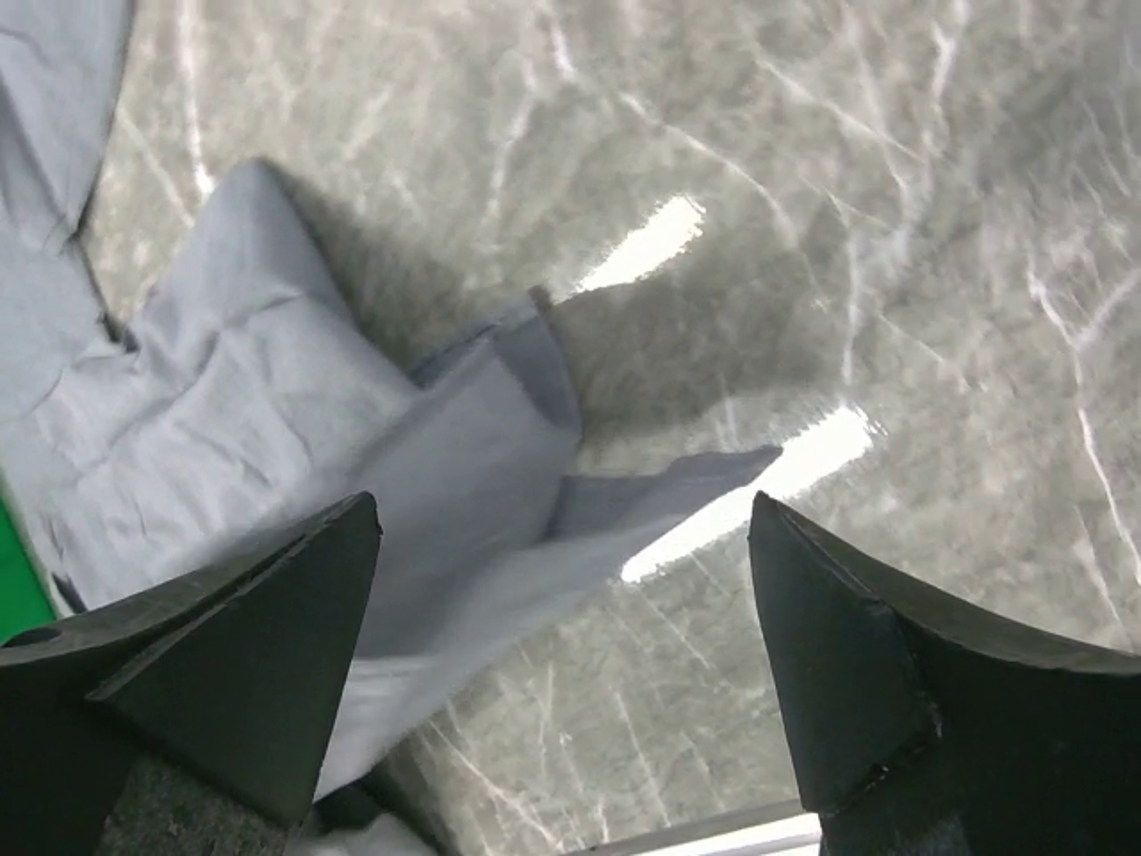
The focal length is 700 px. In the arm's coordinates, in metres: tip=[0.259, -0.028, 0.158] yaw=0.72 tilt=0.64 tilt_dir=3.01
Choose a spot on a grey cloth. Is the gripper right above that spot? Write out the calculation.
Grey cloth: at (164, 444)
Where the gripper would land: (745, 334)
Error right in the picture ≈ -0.358 m
Error up in the picture ≈ -0.113 m
Picture right, in the arm's axes = (cos(yaw), sin(yaw)) = (cos(0.72), sin(0.72)) = (0.752, 0.659)
Picture up, in the arm's axes = (-sin(yaw), cos(yaw)) = (-0.659, 0.752)
Move = error right * picture right + error up * picture up = -0.358 * (0.752, 0.659) + (-0.113) * (-0.659, 0.752) = (-0.195, -0.321) m
Goal = tip + move = (0.259, -0.028) + (-0.195, -0.321) = (0.064, -0.349) m
Distance to move = sqrt((-0.195)^2 + (-0.321)^2) = 0.376 m
Lined up (within 0.02 m)? 0.376 >= 0.02, so no
